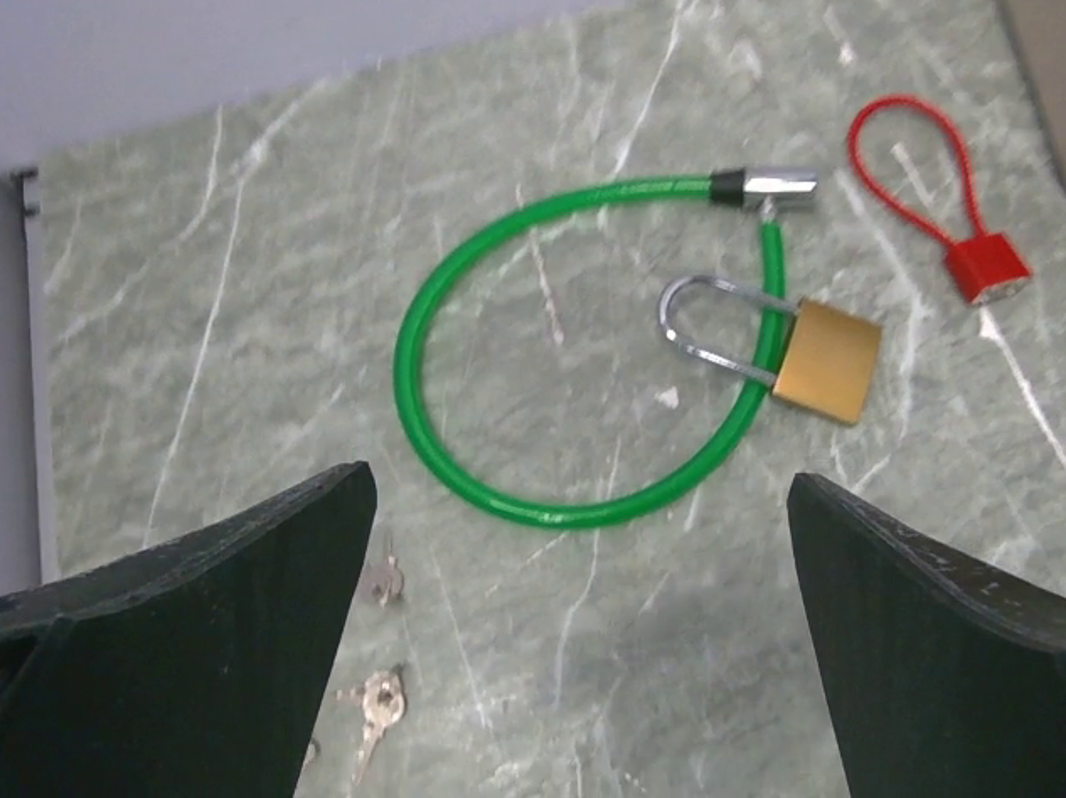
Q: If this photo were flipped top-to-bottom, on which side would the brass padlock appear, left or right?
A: right
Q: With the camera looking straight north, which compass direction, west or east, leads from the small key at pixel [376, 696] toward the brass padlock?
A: east
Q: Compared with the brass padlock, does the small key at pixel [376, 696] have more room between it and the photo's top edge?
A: yes
